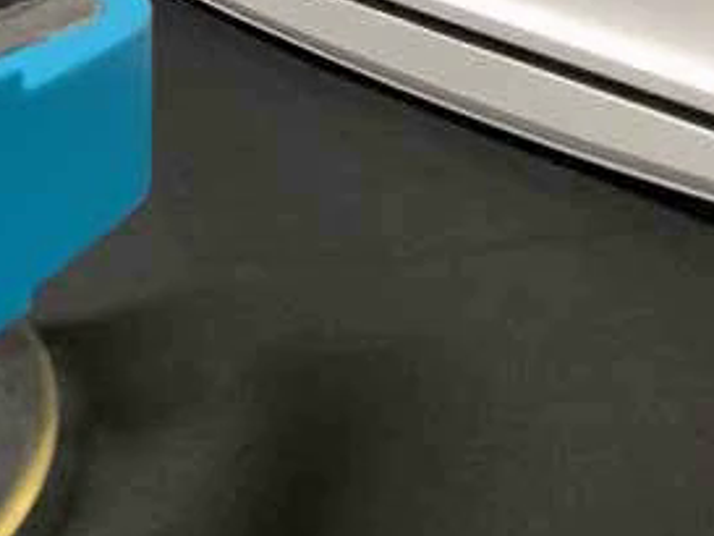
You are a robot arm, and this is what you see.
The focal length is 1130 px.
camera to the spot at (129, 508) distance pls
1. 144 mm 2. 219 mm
2. 219 mm
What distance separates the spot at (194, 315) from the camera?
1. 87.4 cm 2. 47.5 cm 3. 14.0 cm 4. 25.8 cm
4. 25.8 cm
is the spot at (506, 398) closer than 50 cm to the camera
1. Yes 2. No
1. Yes
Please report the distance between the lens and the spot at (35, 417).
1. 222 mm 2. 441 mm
1. 222 mm
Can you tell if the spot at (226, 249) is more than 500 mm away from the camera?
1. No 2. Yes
1. No
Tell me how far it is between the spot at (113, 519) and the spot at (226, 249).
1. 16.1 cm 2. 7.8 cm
2. 7.8 cm
